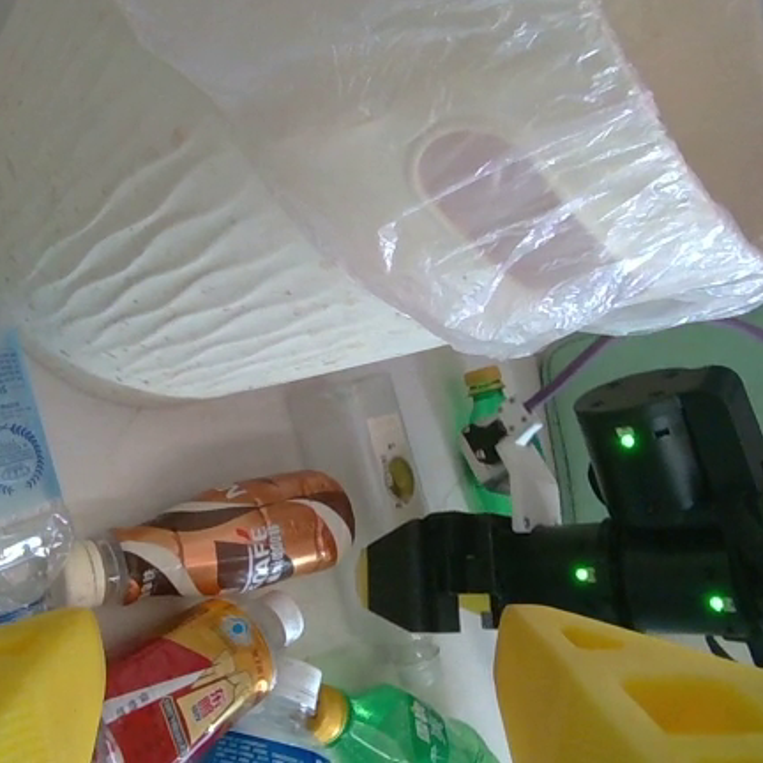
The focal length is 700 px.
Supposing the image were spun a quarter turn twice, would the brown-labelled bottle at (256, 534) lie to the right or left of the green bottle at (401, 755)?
right
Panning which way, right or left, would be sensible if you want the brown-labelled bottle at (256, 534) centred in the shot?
left
